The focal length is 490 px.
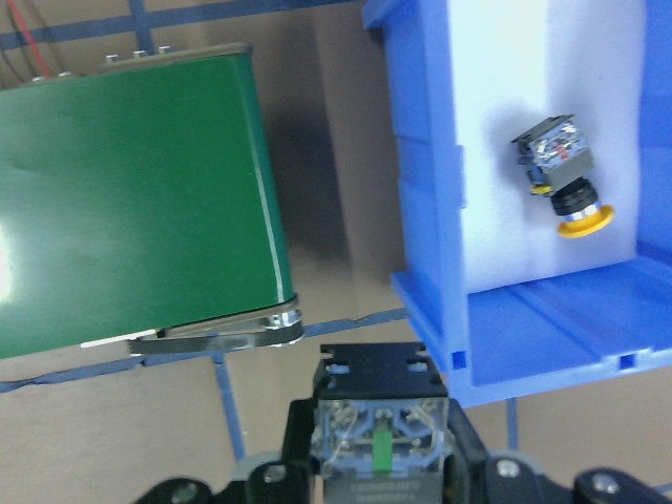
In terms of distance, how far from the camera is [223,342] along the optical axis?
0.319 m

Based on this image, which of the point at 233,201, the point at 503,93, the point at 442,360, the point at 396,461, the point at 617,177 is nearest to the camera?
the point at 396,461

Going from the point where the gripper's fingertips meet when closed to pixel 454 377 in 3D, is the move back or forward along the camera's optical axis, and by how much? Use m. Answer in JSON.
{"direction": "forward", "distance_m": 0.100}

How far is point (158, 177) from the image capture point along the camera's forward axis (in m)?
0.282

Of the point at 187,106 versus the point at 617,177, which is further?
the point at 617,177

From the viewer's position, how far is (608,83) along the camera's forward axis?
0.338 metres

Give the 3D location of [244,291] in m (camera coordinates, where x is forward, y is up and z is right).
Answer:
(0.304, -0.024, -0.059)

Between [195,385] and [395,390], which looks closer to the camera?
[395,390]

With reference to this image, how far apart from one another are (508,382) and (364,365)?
0.157 metres

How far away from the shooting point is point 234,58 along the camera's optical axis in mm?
271

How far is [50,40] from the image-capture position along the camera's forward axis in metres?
0.317

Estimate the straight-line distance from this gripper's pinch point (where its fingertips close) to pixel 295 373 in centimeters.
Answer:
24.9

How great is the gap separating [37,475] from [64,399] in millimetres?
75

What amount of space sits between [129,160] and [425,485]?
235 mm

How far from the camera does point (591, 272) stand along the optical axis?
1.225ft

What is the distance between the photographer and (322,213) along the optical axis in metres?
0.368

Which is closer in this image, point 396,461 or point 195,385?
point 396,461

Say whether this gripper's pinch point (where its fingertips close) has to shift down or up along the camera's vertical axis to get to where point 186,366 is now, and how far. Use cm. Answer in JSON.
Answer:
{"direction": "down", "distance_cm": 3.4}

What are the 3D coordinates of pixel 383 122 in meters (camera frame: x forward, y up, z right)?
(0.356, 0.094, 0.033)

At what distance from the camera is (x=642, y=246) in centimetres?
36.9

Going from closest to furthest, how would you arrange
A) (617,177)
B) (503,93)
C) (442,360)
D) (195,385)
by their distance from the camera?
(442,360) → (503,93) → (617,177) → (195,385)

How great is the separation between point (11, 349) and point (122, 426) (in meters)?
0.132

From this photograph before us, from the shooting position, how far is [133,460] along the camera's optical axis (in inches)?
15.89

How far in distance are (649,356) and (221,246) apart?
0.260 meters

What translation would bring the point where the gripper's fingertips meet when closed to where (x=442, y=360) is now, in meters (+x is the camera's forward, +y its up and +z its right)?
(0.104, -0.001, 0.045)

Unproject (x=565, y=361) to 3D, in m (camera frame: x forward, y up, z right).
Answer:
(0.284, -0.064, 0.132)

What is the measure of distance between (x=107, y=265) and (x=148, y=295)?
30 mm
